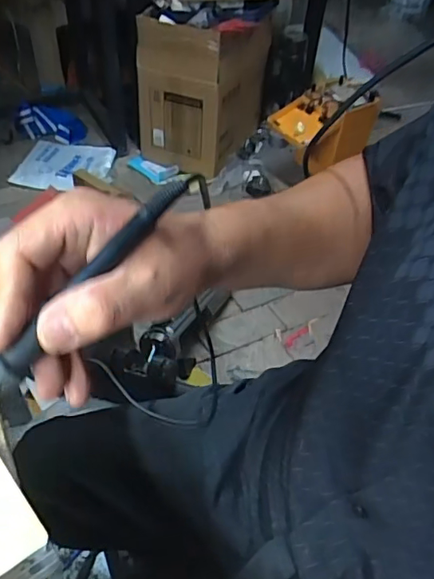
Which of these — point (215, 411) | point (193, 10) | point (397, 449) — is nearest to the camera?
point (397, 449)

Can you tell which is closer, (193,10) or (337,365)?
(337,365)

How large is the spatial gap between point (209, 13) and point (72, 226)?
1523 mm

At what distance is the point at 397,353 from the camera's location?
1.039ft

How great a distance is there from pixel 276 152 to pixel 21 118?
1.008 metres

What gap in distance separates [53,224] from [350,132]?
1.756 metres

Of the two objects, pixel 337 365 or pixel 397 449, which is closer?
pixel 397 449

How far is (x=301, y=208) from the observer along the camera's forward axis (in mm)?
397

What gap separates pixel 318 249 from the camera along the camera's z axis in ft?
1.342

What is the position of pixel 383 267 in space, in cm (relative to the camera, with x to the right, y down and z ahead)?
(11.1, -1.4, 35.7)

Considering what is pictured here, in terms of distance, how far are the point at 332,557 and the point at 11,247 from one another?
0.933ft

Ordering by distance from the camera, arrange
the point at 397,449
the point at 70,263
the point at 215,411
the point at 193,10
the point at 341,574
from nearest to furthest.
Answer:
the point at 70,263 → the point at 397,449 → the point at 341,574 → the point at 215,411 → the point at 193,10

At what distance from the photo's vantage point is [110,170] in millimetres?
1861

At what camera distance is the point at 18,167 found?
1873 millimetres

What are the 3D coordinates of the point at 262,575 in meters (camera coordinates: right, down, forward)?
(0.036, 0.229, 0.405)

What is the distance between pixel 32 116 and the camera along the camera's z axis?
2.075 metres

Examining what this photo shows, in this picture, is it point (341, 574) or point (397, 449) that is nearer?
point (397, 449)

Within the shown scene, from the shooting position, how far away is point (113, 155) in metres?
1.936

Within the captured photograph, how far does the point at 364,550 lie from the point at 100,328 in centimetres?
23.9

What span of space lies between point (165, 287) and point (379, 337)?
14.3 cm

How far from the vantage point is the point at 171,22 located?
1.604 meters

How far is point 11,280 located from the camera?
24.6 centimetres

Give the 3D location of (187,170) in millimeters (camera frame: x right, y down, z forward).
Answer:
(-105, -417, 1870)
